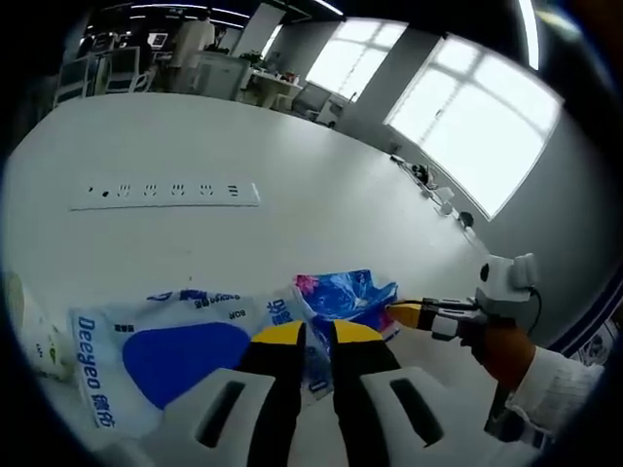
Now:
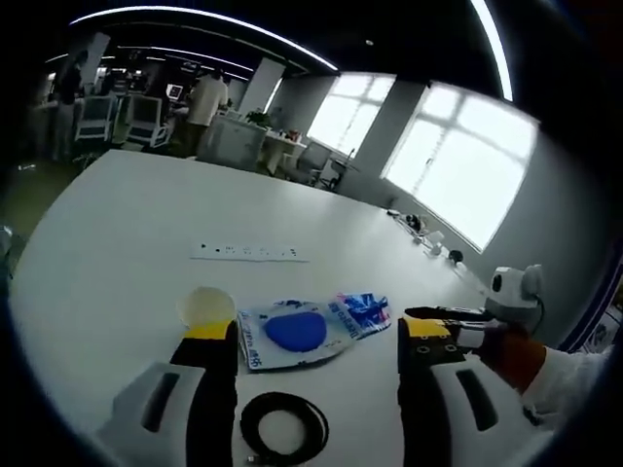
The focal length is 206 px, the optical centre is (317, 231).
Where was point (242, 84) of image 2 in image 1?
[238, 31]
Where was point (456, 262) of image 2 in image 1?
[465, 225]
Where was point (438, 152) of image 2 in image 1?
[450, 104]
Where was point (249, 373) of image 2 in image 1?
out of view
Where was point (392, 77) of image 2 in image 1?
[403, 25]
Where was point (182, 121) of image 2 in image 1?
[165, 66]
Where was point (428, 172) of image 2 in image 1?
[438, 123]
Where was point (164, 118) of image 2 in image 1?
[146, 66]
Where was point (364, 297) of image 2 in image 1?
[355, 277]
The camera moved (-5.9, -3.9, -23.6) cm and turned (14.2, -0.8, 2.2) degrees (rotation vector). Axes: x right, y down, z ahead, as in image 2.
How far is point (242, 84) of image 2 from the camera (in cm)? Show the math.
In image 1: (238, 31)
Lens distortion: too large to triangulate
Depth ≈ 440.0 cm
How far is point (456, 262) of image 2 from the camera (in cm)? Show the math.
In image 1: (465, 225)
Lens distortion: too large to triangulate
Depth ≈ 130.7 cm
